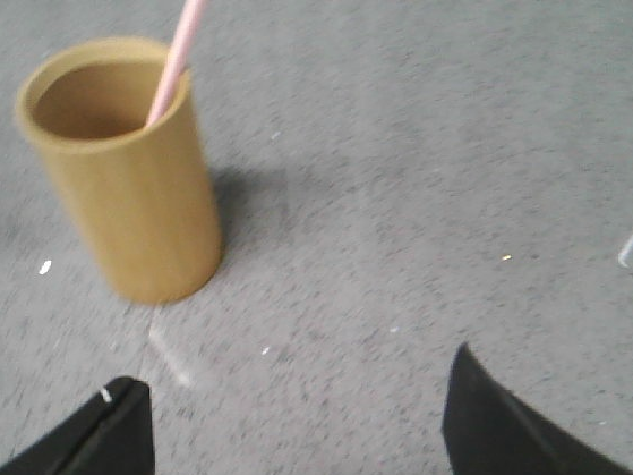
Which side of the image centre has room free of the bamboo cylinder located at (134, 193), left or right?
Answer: Right
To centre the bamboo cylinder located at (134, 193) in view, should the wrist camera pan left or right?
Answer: Left
